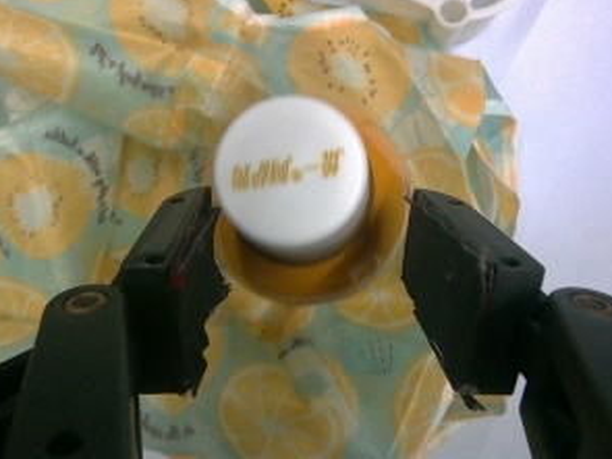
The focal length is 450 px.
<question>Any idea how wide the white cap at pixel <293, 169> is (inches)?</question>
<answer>About 1.3 in across.</answer>
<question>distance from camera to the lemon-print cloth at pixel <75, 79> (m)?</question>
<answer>The lemon-print cloth at pixel <75, 79> sits about 0.180 m away.</answer>
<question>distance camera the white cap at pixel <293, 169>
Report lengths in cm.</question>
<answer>About 9.4 cm.</answer>
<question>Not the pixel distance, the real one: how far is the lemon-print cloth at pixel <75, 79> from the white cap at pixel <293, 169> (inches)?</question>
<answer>About 5.0 in.</answer>
